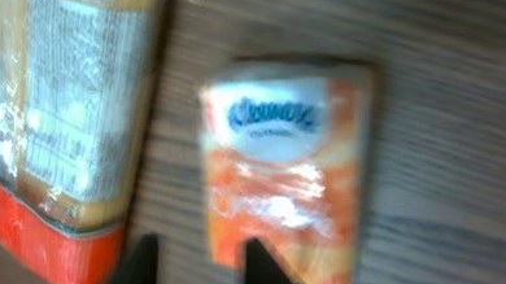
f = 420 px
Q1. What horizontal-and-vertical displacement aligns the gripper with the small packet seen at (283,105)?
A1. 22 mm right and 21 mm up

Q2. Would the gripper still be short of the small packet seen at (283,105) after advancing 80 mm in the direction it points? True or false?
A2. False

